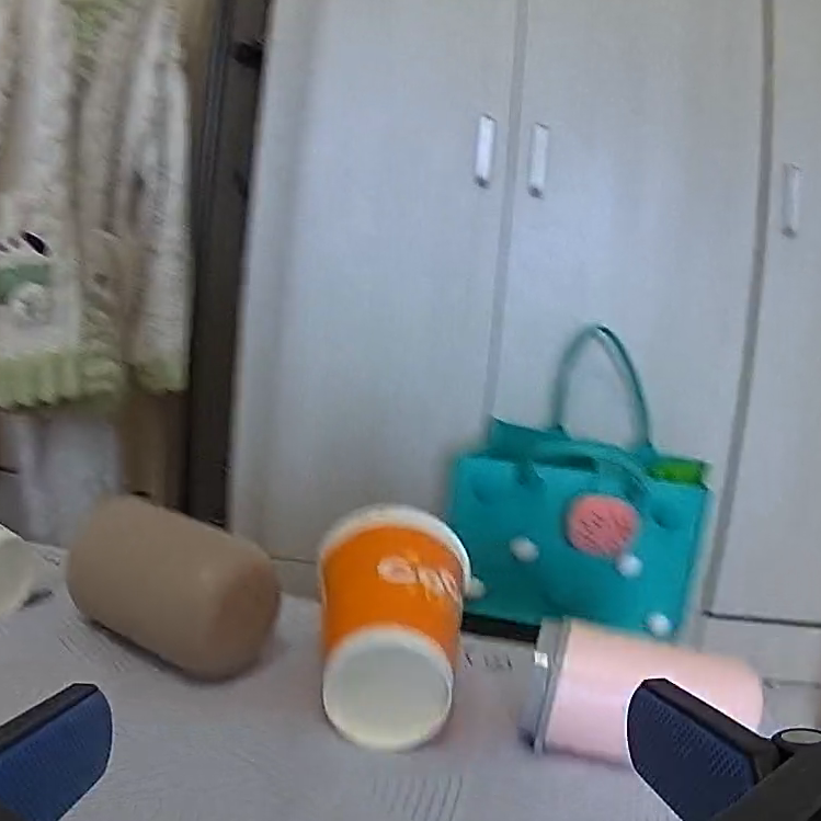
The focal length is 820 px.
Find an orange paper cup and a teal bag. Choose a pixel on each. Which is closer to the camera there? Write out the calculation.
Orange paper cup: at (398, 570), depth ≈ 41.0 cm
Teal bag: at (586, 529), depth ≈ 87.0 cm
Depths: 41.0 < 87.0
Closer to the camera: orange paper cup
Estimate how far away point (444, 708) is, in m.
0.362
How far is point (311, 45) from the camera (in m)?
0.997
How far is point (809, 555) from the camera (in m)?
1.049
